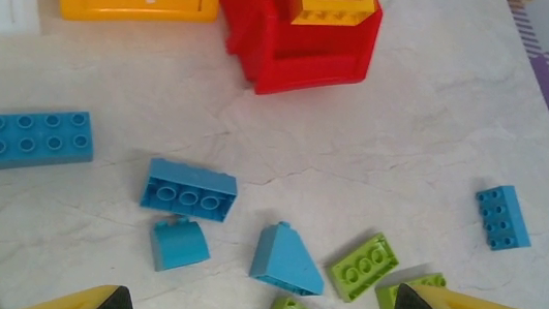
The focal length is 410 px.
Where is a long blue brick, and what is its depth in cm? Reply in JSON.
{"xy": [37, 138], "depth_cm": 26.4}
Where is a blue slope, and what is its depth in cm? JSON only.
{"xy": [287, 259], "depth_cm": 29.5}
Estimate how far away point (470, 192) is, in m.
0.44
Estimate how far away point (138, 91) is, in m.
0.32
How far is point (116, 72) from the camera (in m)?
0.32
